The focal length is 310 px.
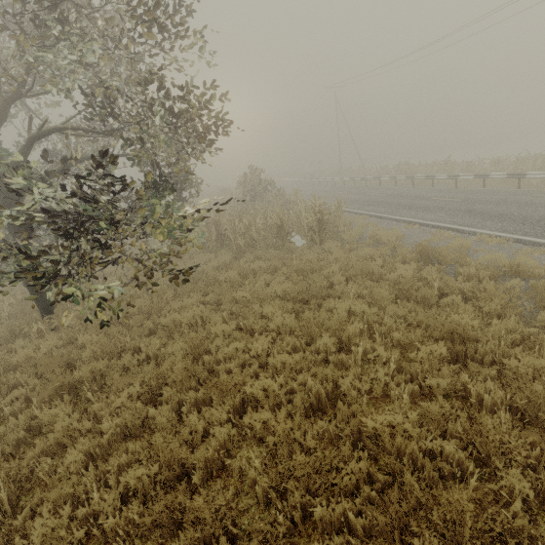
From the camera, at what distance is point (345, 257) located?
9.65 meters

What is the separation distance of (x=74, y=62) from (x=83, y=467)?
21.7 ft

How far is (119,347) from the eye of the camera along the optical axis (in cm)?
703

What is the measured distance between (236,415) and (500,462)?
11.5 feet

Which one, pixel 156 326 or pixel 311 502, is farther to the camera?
pixel 156 326

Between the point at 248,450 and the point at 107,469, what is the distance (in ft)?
6.29

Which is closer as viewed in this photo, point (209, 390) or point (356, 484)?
point (356, 484)

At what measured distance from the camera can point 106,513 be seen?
145 inches

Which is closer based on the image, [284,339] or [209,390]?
[209,390]

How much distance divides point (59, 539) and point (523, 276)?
9.58 m

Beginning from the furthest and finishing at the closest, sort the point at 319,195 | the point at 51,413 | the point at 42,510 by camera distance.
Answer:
the point at 319,195
the point at 51,413
the point at 42,510

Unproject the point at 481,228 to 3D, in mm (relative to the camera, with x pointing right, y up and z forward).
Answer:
(7420, 1587, 11053)

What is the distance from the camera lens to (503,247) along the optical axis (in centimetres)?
953

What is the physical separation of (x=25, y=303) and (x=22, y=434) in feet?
28.9

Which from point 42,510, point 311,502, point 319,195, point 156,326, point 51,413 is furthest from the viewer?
point 319,195

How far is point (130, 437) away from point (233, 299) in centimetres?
443

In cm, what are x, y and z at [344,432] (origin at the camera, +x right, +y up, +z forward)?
(92, -202, 407)

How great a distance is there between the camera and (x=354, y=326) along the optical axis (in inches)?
246

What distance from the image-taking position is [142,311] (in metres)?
8.89

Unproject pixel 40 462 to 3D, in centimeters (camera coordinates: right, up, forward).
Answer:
(-352, -287, 487)

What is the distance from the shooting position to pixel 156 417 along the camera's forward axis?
15.7ft

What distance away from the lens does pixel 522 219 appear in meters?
11.0

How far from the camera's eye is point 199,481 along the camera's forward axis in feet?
13.2
